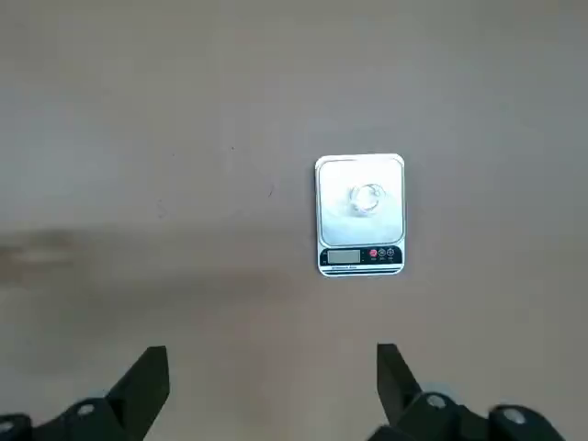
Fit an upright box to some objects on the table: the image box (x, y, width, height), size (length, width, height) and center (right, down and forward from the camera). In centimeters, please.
silver digital scale: [315, 154, 90, 123]; [20.1, 14.3, 3.2]; [10.9, -0.6, 59.6] cm

